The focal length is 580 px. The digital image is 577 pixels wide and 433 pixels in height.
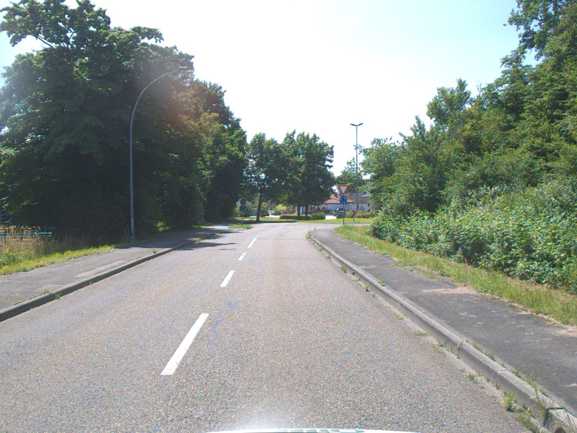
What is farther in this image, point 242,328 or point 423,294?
point 423,294

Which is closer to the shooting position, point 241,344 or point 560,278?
point 241,344

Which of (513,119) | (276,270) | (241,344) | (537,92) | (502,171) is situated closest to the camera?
(241,344)

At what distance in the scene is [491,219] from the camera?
20.6 metres

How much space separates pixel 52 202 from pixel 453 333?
88.5 feet

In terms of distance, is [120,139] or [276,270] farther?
[120,139]

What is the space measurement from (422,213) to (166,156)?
14.6 m

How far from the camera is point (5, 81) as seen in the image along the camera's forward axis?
104ft

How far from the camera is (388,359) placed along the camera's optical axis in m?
6.07

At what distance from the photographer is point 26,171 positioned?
2894 centimetres

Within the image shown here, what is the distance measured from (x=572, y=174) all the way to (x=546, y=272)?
29.6ft

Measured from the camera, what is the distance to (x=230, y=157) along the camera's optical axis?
219 ft

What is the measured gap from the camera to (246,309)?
29.6 feet

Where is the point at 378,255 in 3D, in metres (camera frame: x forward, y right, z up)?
(17.72, 2.74, -1.12)

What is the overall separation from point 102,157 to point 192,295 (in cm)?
1879

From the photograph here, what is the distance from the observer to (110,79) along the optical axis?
2993cm

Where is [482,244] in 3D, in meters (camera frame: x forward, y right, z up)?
(18.52, 6.18, -0.84)

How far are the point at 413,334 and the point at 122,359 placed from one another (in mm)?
3509

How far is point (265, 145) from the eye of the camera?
70.1m

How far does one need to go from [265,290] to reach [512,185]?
20059mm

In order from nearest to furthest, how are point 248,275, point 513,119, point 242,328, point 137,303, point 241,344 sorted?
point 241,344 → point 242,328 → point 137,303 → point 248,275 → point 513,119

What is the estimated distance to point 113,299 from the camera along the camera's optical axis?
1043 cm

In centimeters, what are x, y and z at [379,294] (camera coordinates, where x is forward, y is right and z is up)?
(1072, 168, -137)
